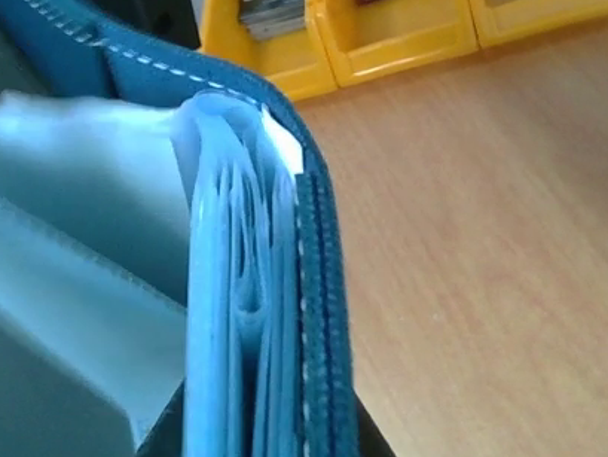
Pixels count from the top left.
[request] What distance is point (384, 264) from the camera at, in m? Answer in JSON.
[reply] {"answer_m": 0.462}
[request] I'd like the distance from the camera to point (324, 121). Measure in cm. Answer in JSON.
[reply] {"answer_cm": 53.8}
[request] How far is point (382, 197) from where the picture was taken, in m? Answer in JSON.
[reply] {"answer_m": 0.484}
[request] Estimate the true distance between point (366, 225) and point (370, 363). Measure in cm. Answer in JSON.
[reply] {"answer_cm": 10.9}
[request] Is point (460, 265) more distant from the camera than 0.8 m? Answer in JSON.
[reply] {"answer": false}
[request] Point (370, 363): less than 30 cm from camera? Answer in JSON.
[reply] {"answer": false}
